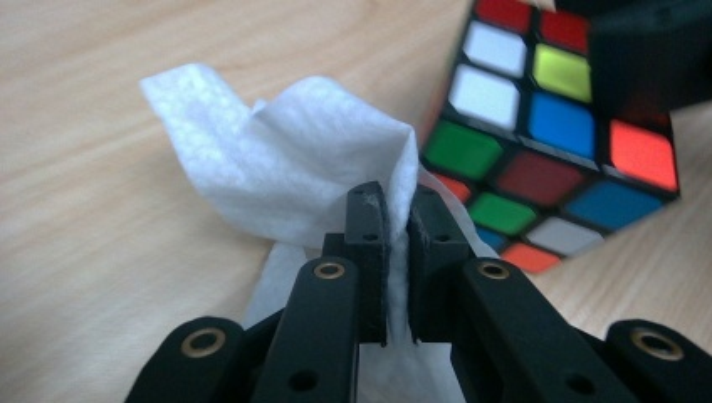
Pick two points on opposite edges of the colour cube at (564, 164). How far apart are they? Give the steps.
Physical size ~ 6.3 cm
Endpoints: (461, 44), (621, 229)
Size in the image = sqrt((621 - 461)**2 + (229 - 44)**2) = 245 px
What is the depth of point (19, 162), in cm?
12.3
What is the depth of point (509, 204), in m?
0.100
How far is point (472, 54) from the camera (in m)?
0.093
